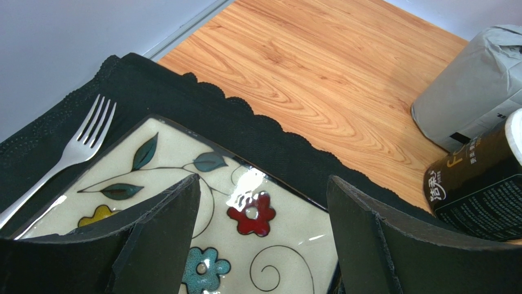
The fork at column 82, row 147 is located 184 mm from the end effector's fingertips.
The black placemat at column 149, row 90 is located 186 mm from the end effector's fingertips.
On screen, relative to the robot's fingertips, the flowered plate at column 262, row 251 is lower.
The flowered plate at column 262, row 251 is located 87 mm from the end effector's fingertips.
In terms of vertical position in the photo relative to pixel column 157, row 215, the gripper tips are further up.
